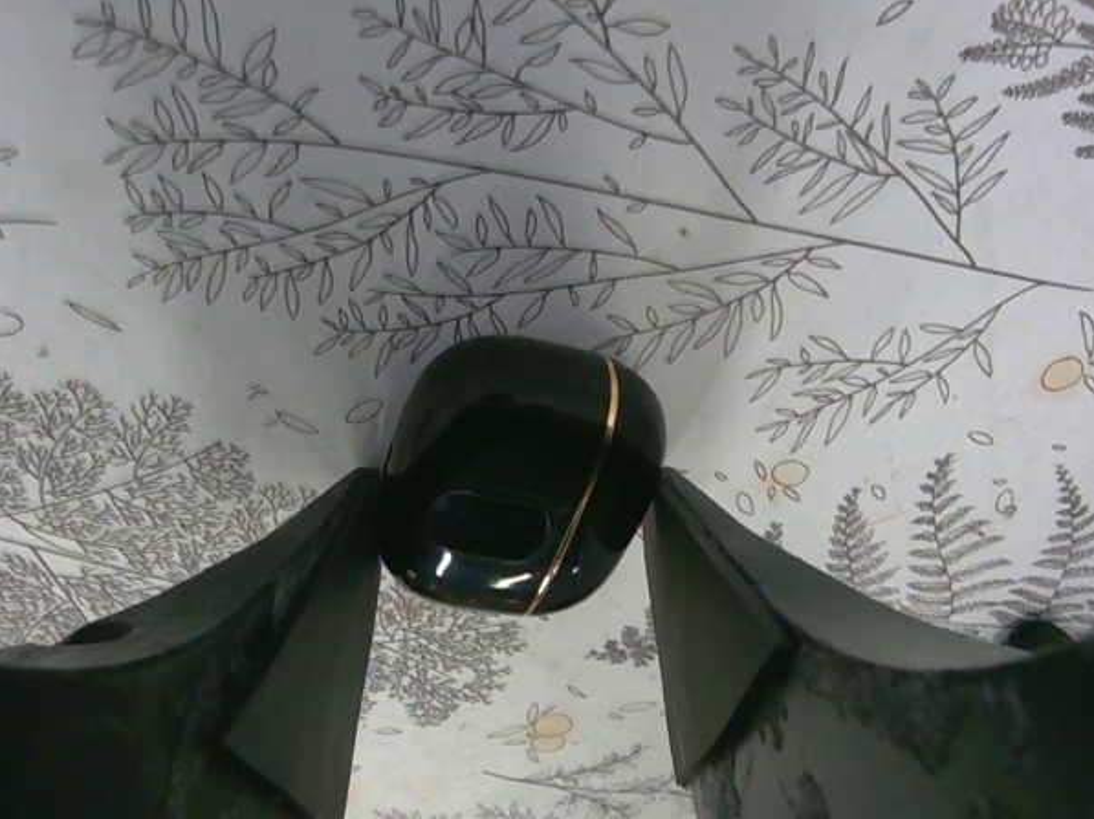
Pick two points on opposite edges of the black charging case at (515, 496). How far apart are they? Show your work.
Actual size ≈ 4.9 cm
Edges: (491, 609), (550, 342)
Size in pixels = √((550 - 491)² + (609 - 342)²) = 273 px
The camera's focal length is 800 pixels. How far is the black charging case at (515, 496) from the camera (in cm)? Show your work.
Distance from the camera = focal length × actual size / size in pixels = 800 × 4.9 / 273 = 14.4 cm
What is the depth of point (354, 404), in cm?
14.0
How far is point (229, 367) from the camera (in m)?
0.133
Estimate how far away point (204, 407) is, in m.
0.137
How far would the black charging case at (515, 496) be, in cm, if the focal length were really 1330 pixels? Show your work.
Distance from the camera = focal length × actual size / size in pixels = 1330 × 4.9 / 273 = 23.9 cm
